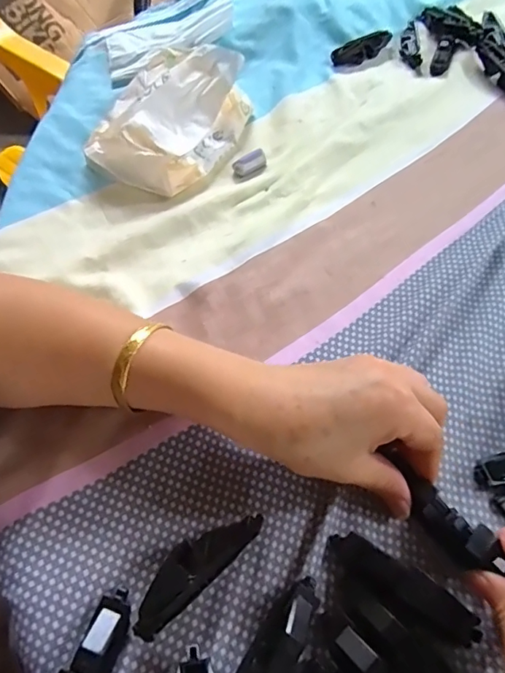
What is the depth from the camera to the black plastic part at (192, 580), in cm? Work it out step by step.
Opposite edges: (137, 636), (259, 514)
Real size parallel to the image plane ≈ 9.0 cm
Size in pixels = √((259 − 137)² + (636 − 514)²) = 173 px
Focal length ≈ 490 px
Depth = focal length × real size ÷ size in pixels = 490 × 9.0 ÷ 173 = 25.5 cm
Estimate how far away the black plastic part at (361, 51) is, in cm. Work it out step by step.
Opposite edges: (331, 61), (392, 35)
Real size parallel to the image plane ≈ 7.0 cm
Size in pixels = √((392 − 331)² + (61 − 35)²) = 66 px
Depth = focal length × real size ÷ size in pixels = 490 × 7.0 ÷ 66 = 52.0 cm
